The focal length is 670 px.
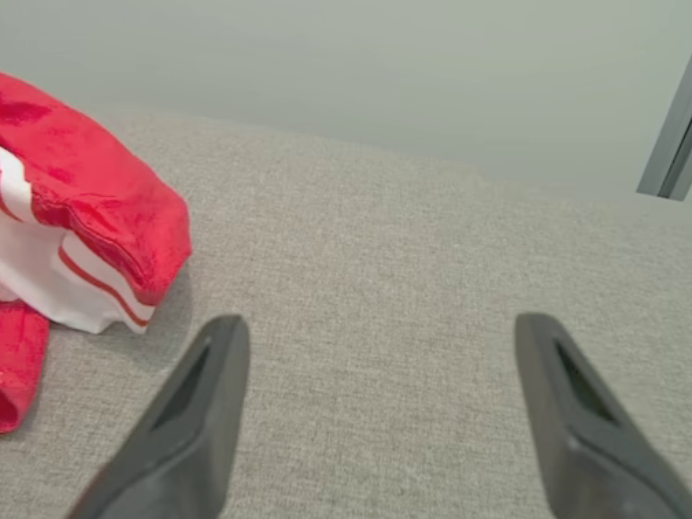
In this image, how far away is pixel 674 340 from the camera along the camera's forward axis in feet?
0.951

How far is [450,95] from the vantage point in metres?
0.656

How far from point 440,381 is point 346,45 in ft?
1.526

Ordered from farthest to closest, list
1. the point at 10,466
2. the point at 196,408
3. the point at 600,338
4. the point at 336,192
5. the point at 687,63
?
the point at 687,63, the point at 336,192, the point at 600,338, the point at 10,466, the point at 196,408

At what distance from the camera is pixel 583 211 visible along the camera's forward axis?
0.384 m

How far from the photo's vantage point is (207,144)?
40.7 centimetres

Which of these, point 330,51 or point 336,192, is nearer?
point 336,192

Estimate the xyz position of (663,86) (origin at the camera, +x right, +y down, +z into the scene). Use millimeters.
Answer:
(310, -168, 630)

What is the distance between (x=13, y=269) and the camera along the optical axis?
0.248 m

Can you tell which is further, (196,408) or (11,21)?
(11,21)

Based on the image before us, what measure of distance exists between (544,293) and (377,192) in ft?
0.378

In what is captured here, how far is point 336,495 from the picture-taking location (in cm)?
20.9

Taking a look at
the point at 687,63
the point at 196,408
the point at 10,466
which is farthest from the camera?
the point at 687,63

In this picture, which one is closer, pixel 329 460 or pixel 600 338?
pixel 329 460

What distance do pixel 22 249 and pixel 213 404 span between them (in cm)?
18.5

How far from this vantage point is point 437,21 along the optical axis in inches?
24.44

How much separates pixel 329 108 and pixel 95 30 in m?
0.238

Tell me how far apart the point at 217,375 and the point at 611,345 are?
0.755 feet

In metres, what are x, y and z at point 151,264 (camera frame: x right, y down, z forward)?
(-0.064, 0.002, 0.228)

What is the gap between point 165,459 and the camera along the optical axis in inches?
3.16

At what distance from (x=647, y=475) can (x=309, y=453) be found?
0.158 meters

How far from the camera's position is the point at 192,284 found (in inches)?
11.24

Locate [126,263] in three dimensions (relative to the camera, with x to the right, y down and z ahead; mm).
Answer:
(-72, 1, 229)
